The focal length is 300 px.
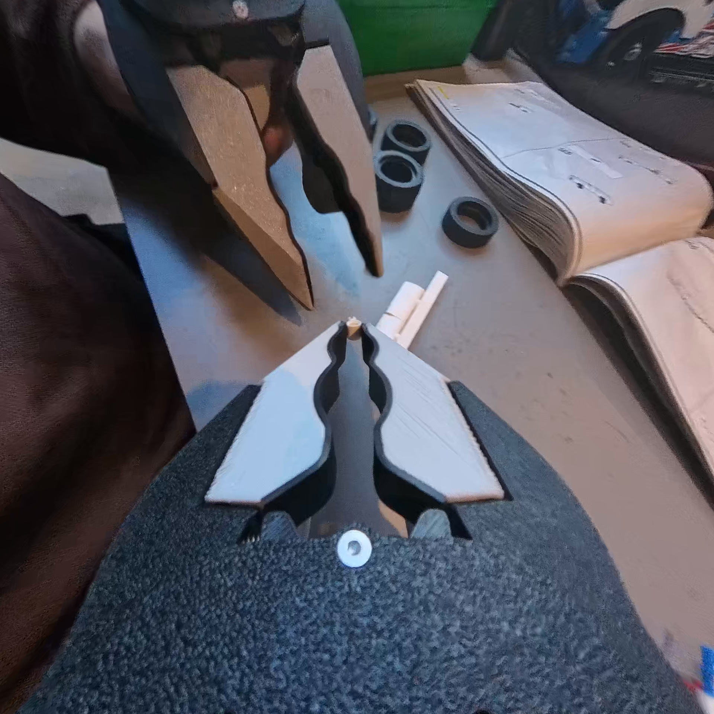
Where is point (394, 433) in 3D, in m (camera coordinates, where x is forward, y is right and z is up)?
(0.079, 0.010, -0.020)

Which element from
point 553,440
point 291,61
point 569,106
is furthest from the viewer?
point 569,106

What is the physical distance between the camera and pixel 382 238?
0.227m

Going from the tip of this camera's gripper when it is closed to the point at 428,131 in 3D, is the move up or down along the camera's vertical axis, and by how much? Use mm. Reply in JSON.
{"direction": "up", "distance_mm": 209}

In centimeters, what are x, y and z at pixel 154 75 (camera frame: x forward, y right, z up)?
(10.9, -7.4, 10.2)

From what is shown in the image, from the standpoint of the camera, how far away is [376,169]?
223 mm

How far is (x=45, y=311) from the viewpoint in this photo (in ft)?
0.464

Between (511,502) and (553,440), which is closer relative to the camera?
(511,502)

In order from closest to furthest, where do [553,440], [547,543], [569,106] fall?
1. [547,543]
2. [553,440]
3. [569,106]

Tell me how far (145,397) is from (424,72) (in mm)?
432

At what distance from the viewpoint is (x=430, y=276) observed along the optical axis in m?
0.221

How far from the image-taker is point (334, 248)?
0.214 meters

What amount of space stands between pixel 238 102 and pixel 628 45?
1.461 feet

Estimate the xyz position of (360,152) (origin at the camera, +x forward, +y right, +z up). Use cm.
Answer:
(14.6, 0.2, 9.9)

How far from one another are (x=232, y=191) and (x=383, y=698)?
0.150 m

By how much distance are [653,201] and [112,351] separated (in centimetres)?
41.3

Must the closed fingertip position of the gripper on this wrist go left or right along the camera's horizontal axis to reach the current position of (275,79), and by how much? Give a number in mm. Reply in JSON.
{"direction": "left", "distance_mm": 39}

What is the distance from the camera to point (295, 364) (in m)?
0.105

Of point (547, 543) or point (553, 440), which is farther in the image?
point (553, 440)

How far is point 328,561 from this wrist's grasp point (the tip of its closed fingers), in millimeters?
114

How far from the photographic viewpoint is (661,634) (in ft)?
0.502

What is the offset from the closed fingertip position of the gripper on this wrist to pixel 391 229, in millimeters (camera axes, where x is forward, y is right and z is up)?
(80, 27, 85)

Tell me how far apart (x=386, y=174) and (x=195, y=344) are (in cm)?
19.8

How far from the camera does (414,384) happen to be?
0.317 ft

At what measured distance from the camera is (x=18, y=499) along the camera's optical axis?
11.5 centimetres

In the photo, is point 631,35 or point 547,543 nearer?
point 547,543

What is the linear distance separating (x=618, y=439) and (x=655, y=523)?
0.048 meters
